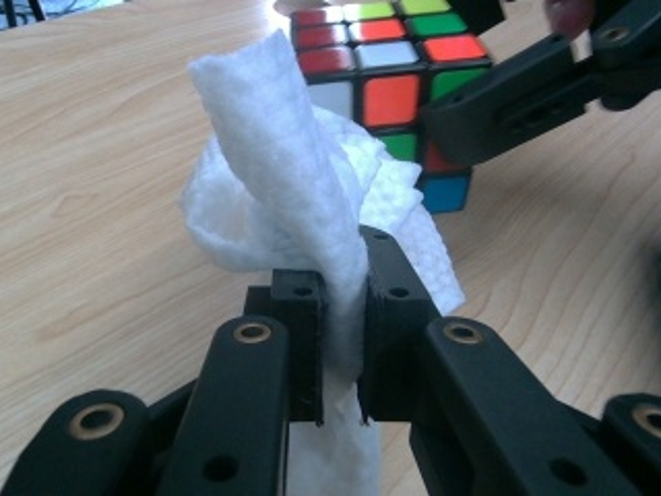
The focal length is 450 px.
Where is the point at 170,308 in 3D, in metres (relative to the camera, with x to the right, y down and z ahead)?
(-0.062, 0.023, 0.167)

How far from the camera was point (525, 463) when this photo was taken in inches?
1.91

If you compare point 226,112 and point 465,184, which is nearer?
point 226,112

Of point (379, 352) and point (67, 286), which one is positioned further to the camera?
point (67, 286)

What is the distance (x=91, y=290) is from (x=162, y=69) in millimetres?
174

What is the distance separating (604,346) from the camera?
185 mm

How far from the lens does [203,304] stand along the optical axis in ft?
0.56

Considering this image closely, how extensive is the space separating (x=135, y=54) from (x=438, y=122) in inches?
9.70

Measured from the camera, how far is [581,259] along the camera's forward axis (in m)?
0.21

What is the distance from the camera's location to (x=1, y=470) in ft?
0.41

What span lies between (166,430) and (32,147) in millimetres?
215

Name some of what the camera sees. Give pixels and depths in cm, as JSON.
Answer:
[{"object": "crumpled white paper towel", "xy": [296, 195], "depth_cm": 7.5}]

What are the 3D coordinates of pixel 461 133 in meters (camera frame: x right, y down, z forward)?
(0.036, -0.032, 0.129)

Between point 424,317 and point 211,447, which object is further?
point 424,317

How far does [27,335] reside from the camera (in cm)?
15.1

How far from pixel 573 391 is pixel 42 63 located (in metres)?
0.34

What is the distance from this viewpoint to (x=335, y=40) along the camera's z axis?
5.10 inches

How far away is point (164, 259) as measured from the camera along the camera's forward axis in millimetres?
182
